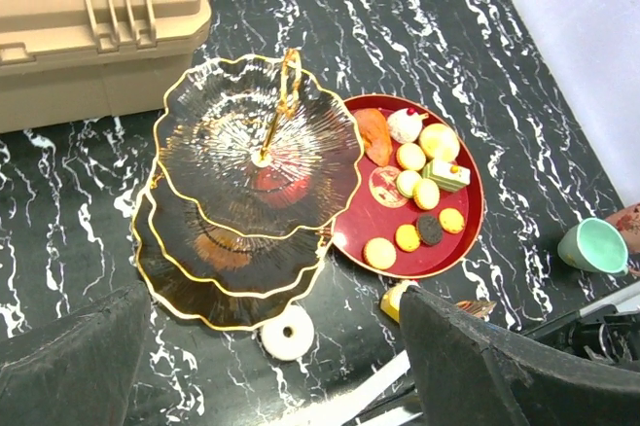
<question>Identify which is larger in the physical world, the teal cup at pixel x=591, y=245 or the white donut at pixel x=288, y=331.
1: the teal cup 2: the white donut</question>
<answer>1</answer>
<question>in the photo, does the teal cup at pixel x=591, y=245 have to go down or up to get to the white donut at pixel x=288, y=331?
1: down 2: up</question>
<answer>1</answer>
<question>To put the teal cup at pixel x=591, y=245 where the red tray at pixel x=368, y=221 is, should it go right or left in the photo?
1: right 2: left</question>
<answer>2</answer>
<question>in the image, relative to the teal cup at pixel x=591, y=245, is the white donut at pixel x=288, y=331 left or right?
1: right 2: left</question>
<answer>2</answer>
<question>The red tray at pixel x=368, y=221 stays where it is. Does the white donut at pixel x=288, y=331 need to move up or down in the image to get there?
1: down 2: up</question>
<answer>2</answer>
